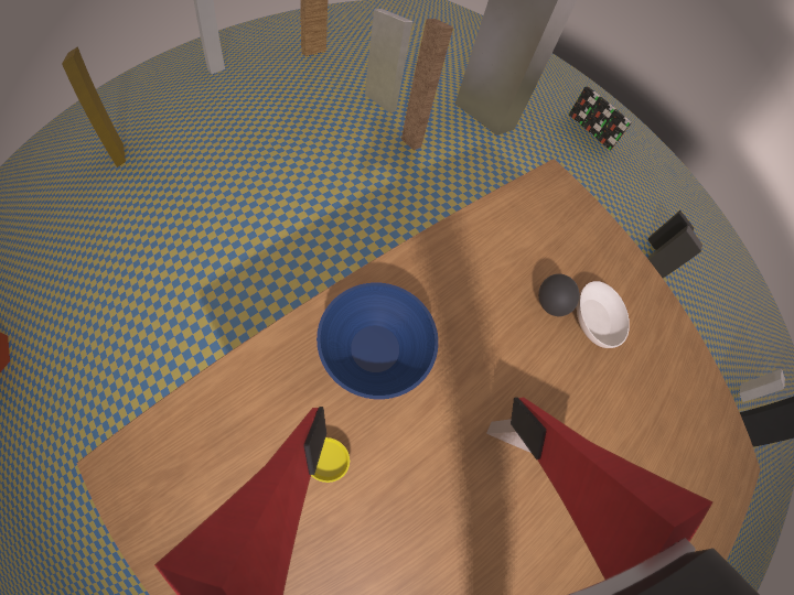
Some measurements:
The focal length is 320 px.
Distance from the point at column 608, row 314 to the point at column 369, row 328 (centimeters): 42
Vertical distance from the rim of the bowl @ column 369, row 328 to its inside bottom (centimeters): 5
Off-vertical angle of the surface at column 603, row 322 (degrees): 90
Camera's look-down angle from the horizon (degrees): 65
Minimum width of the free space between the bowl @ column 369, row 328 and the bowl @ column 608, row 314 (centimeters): 25
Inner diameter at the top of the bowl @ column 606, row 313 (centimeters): 11
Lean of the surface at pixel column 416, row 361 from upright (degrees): 37
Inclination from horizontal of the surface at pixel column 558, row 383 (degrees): 0
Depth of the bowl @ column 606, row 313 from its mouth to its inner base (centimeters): 3
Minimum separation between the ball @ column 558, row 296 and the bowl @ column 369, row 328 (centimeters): 19
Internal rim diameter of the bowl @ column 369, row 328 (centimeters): 13
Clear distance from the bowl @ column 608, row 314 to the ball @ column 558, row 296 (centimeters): 1
